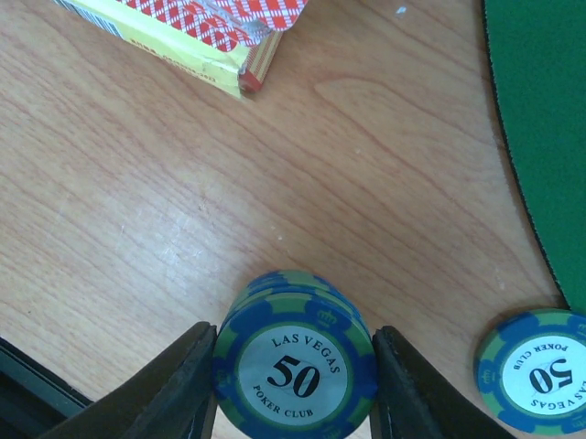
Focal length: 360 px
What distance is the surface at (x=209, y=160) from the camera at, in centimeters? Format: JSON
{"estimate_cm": 10.5}
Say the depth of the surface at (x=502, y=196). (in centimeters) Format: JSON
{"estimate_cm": 10.1}
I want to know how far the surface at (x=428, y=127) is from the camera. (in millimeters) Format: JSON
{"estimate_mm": 99}
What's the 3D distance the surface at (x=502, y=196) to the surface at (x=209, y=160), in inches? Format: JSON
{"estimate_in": 3.3}
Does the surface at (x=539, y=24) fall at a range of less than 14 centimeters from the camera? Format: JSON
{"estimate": true}
